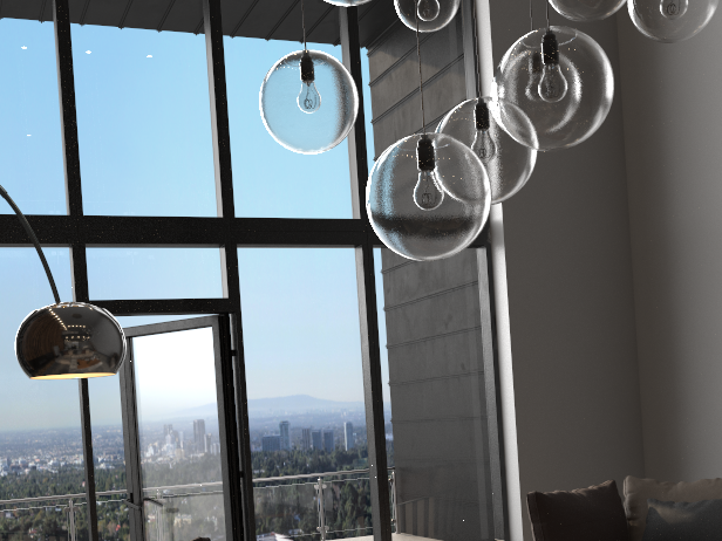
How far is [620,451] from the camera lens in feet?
21.7

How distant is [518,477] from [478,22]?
2.89 m

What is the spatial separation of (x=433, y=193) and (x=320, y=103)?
0.66 metres

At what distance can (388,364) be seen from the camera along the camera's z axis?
6.38 m

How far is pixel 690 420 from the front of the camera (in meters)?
6.27

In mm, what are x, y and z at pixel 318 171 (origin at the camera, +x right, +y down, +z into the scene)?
(-260, -588, 6398)

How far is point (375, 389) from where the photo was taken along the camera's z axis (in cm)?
620

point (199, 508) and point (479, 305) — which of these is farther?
point (479, 305)

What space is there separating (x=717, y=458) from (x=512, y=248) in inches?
70.2

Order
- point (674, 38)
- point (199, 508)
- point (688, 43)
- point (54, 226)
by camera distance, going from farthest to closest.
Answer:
point (688, 43) > point (199, 508) > point (54, 226) > point (674, 38)

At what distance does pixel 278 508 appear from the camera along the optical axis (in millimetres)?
5957

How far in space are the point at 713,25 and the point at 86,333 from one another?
4.63 metres

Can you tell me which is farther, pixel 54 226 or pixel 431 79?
pixel 431 79

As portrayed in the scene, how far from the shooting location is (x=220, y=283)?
6049 millimetres

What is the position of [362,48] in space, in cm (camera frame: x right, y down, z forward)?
(1, -135, 664)

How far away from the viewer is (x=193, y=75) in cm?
619

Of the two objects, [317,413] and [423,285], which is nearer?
[317,413]

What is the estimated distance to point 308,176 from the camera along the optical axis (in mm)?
6370

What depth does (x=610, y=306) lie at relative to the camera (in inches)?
266

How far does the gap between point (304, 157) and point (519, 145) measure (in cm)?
415

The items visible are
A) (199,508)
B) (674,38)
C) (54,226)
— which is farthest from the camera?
(199,508)

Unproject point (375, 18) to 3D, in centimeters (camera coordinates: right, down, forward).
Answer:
(9, -155, 671)

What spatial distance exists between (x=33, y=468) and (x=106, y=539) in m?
4.79
